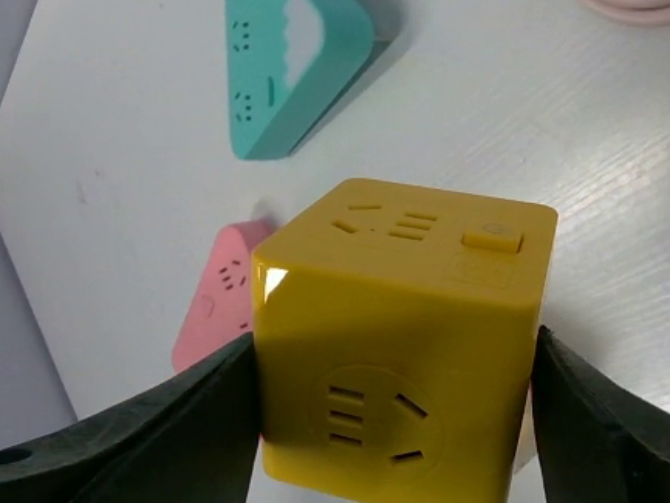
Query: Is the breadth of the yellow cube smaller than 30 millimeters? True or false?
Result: false
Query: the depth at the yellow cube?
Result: 114 millimeters
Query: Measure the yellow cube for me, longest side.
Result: 79 millimeters
